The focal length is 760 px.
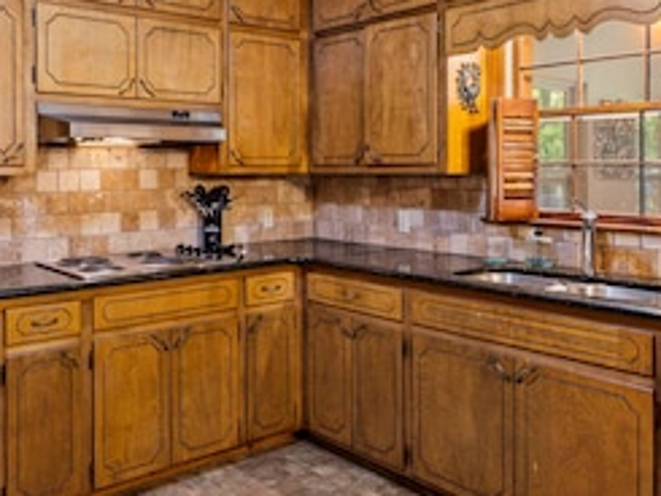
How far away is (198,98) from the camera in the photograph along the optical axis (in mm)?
3654

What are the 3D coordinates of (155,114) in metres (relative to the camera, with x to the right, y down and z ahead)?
(-0.83, -0.64, 3.45)

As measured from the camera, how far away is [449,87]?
350 centimetres

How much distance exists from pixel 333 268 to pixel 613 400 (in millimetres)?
1393

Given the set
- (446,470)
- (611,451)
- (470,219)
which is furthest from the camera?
(470,219)

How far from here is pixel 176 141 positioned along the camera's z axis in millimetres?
3658

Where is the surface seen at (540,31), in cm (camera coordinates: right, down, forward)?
(85, -90, 308)

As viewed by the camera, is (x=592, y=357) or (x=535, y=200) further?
(x=535, y=200)

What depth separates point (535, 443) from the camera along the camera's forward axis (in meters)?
2.90

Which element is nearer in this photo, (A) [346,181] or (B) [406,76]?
(B) [406,76]

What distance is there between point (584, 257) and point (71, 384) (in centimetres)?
218

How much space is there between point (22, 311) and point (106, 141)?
3.51 ft

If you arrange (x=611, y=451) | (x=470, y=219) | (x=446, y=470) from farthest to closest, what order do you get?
(x=470, y=219), (x=446, y=470), (x=611, y=451)

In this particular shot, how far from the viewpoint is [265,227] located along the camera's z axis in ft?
14.4

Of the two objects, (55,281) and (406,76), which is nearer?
(55,281)

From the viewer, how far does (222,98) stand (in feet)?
12.3

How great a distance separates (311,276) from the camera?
3.78 metres

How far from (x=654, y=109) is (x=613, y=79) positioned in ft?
0.82

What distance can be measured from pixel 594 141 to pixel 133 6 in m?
2.20

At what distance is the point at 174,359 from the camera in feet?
11.0

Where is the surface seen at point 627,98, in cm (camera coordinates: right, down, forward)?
(128, -68, 338)

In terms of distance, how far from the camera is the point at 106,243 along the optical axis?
3.73 metres

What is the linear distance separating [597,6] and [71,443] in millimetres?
2665
